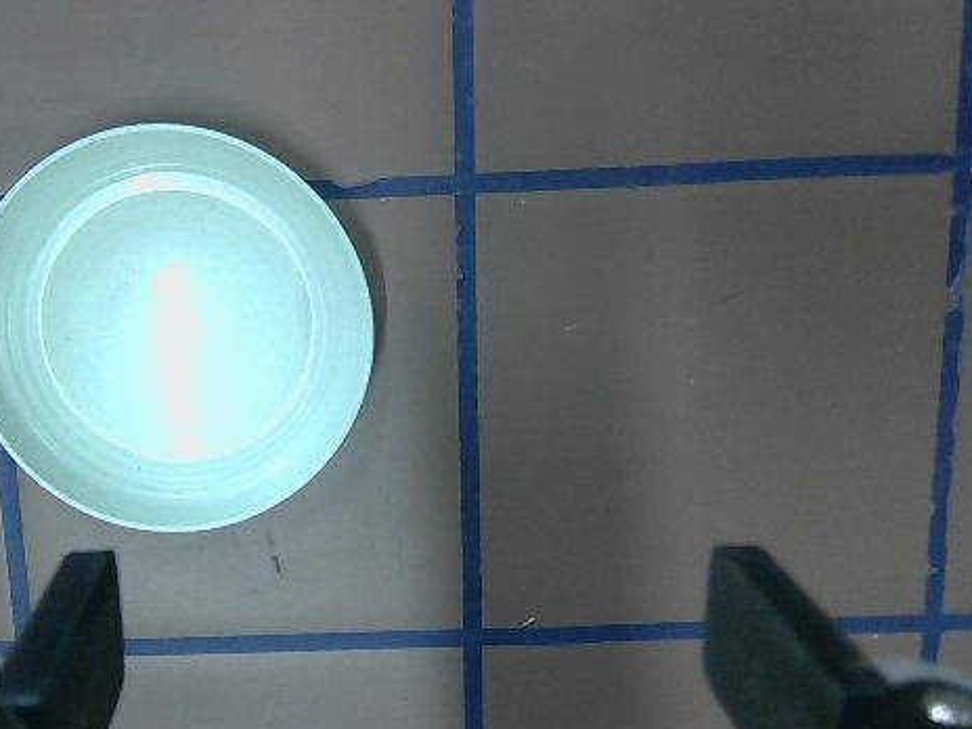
- Looking at the image, is the plate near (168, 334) situated on the gripper's left or right? Reply in plain English.
- For alignment with the plate, the direction of travel is left.
- How far must the jaws travel forward to reach the level of the plate? Report lengths in centimetres. No need to be exact. Reply in plain English.
- Along the gripper's pointing direction, the plate lies ahead of the fingertips by 33 centimeters.
